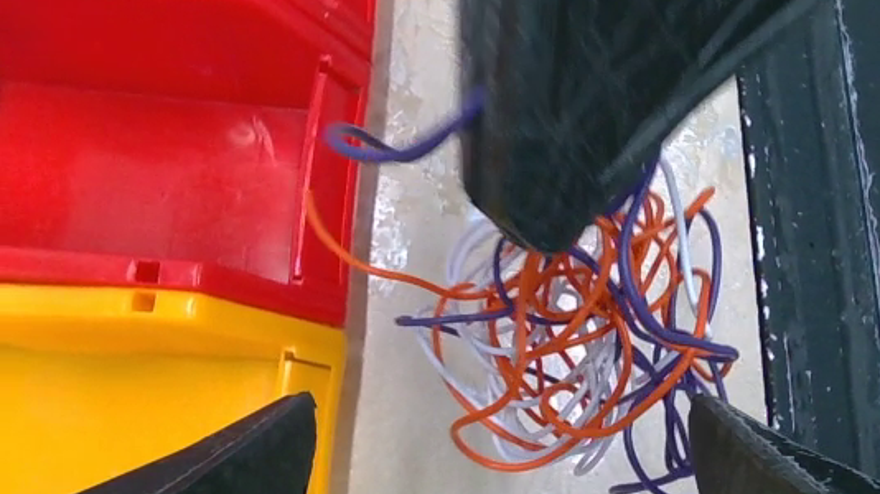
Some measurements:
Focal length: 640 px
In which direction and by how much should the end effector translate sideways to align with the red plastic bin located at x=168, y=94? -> 16.1 cm to the left.
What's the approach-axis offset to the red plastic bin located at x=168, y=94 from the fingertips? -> 19.2 cm.
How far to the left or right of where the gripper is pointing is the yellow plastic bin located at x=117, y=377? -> 16.8 cm to the left.
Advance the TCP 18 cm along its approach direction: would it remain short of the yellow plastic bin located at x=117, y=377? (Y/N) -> N.
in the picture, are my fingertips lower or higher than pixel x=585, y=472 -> Higher.
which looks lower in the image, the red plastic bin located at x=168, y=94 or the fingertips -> The fingertips.
